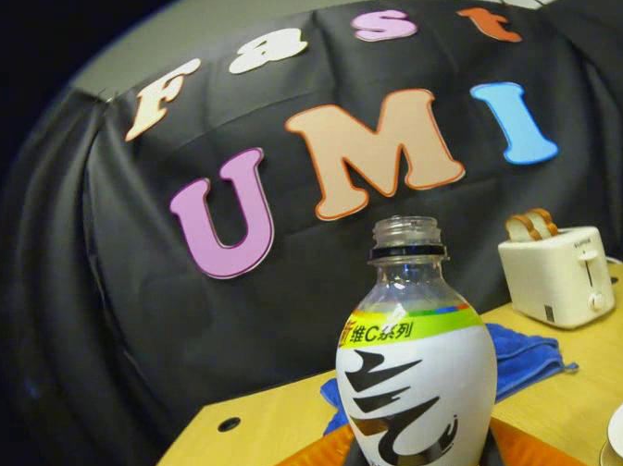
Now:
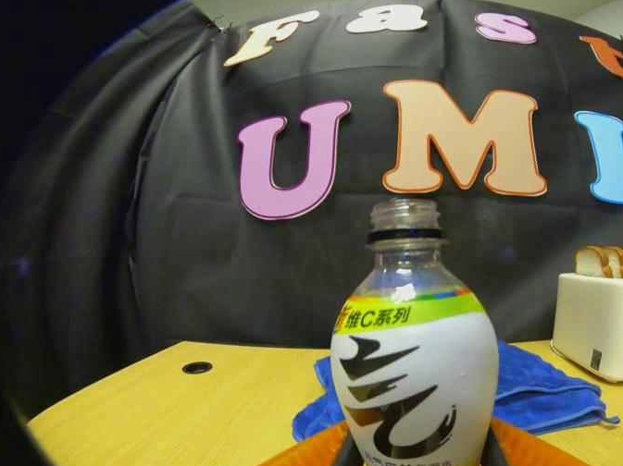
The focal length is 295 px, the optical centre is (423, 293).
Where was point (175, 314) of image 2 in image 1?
[186, 387]
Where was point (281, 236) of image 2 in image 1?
[248, 288]
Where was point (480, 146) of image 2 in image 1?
[392, 152]
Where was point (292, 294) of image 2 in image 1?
[278, 334]
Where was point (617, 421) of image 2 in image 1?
[576, 366]
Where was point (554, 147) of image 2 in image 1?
[459, 129]
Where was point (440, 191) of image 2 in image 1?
[369, 206]
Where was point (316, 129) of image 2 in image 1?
[239, 183]
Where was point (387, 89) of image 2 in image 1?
[289, 125]
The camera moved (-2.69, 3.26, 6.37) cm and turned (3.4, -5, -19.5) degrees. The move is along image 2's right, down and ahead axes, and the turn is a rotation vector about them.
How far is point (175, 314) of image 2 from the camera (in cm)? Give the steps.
In image 1: (186, 387)
Lens distortion: too large to triangulate
Depth by eye ≈ 51.2 cm
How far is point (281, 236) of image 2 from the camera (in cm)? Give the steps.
In image 1: (248, 288)
Lens distortion: too large to triangulate
Depth by eye ≈ 53.6 cm
